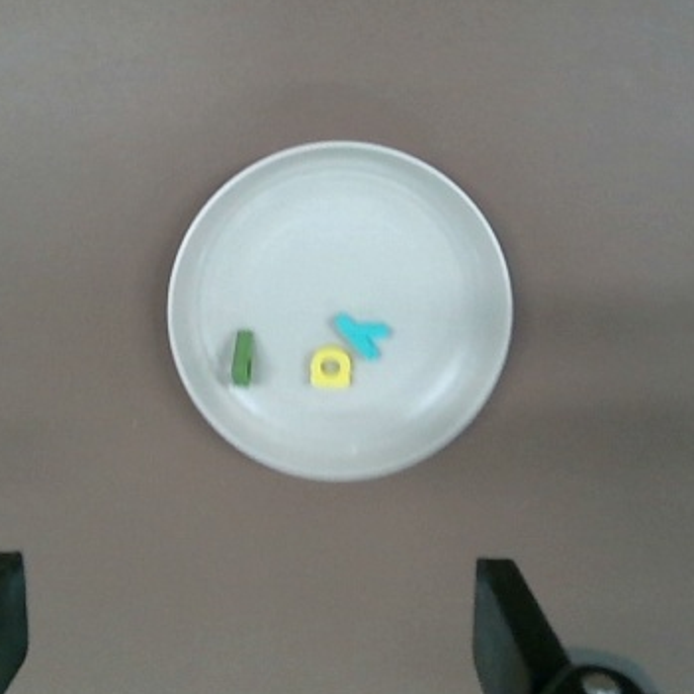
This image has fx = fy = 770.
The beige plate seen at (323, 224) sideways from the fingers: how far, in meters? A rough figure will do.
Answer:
right by 0.02
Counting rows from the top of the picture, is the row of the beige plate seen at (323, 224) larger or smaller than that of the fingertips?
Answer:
smaller
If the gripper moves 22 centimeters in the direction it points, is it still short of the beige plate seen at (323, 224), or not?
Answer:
yes
